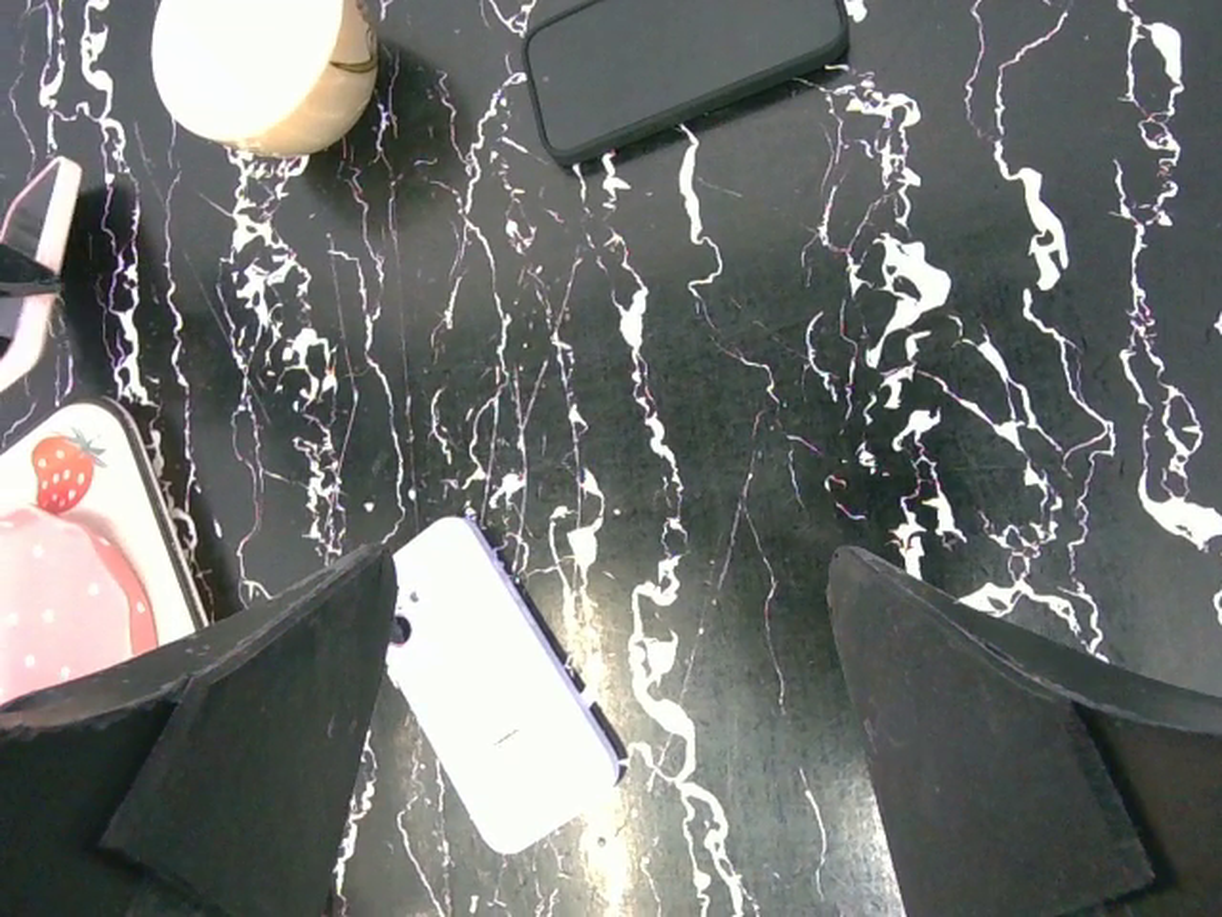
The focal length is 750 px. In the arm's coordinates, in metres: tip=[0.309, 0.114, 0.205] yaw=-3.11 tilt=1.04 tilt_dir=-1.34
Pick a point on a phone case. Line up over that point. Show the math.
Phone case: at (524, 749)
Going straight down, the gripper lands at: (759, 564)
Gap right in the picture ≈ -0.109 m
Gap up in the picture ≈ -0.084 m
Picture right, in the arm's axes = (cos(yaw), sin(yaw)) = (cos(-3.11), sin(-3.11)) = (-1.000, -0.032)
Picture up, in the arm's axes = (-sin(yaw), cos(yaw)) = (0.032, -1.000)
Move = gap right × picture right + gap up × picture up = -0.109 × (-1.000, -0.032) + (-0.084) × (0.032, -1.000) = (0.106, 0.087) m
Target = tip + move = (0.309, 0.114) + (0.106, 0.087) = (0.415, 0.201) m
Length of the move = √(0.106² + 0.087²) = 0.137 m
Lined up to begin with (within 0.02 m)? 0.137 ≥ 0.02, so no
